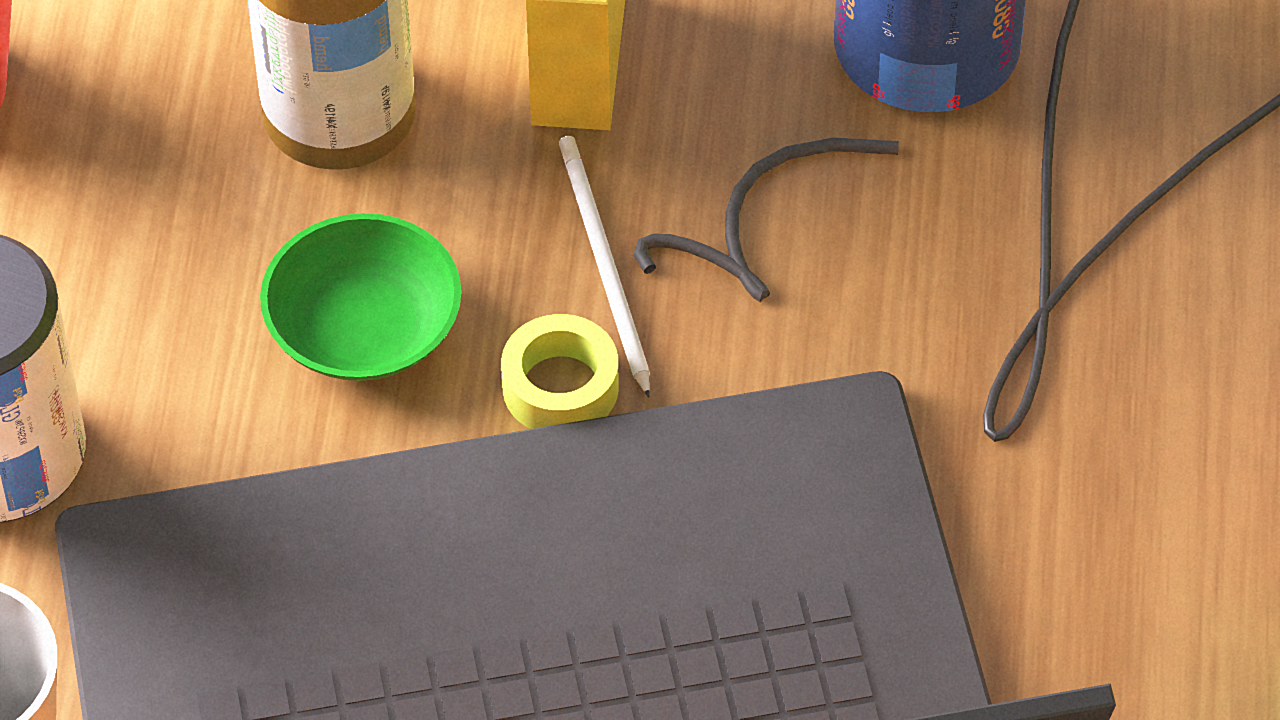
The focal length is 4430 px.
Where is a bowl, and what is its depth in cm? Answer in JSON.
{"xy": [360, 296], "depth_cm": 188.1}
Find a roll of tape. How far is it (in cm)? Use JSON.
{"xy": [556, 343], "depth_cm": 185.9}
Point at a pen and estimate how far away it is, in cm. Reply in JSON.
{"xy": [605, 262], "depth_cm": 188.6}
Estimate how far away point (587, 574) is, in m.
1.791
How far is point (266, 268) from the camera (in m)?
1.894
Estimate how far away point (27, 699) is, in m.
1.739
